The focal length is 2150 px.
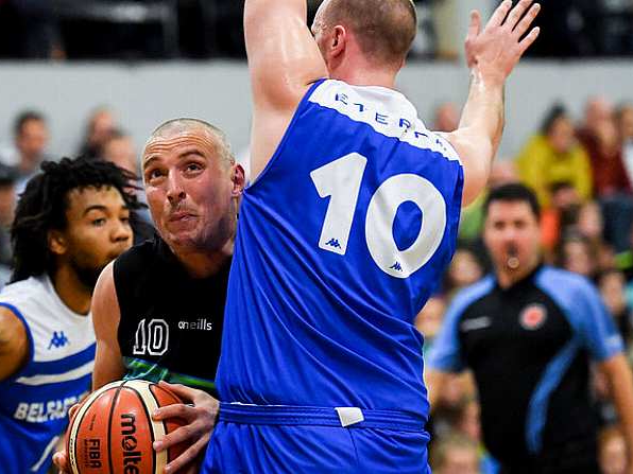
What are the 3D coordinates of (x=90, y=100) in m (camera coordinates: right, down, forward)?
(-1.98, -1.20, 18.86)

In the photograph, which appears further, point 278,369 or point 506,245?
point 506,245

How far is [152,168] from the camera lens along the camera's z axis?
691 cm

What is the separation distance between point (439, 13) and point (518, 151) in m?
1.68

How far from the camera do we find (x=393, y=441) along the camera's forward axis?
247 inches

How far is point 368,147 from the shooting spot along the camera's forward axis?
631 centimetres

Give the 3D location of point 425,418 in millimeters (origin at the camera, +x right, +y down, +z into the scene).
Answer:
(329, 549, 6519)

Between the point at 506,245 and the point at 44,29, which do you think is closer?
the point at 506,245

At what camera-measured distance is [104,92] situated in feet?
62.4

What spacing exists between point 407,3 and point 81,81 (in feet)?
40.5

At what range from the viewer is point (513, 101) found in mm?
22175

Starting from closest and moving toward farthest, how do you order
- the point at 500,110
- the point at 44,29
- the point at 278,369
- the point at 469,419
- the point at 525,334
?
the point at 278,369, the point at 500,110, the point at 525,334, the point at 469,419, the point at 44,29

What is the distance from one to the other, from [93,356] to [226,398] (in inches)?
108

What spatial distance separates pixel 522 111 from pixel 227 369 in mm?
16176

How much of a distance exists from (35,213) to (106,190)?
354 mm

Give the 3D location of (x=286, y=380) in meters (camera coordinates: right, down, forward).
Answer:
(-0.09, 0.41, 6.12)

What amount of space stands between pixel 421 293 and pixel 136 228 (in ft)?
9.31

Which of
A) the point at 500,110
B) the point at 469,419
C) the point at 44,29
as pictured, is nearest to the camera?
the point at 500,110

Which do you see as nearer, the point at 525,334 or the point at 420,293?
the point at 420,293

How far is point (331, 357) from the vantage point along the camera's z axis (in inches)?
244

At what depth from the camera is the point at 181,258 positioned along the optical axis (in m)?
7.13

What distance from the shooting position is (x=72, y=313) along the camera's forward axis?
889cm

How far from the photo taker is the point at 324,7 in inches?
268
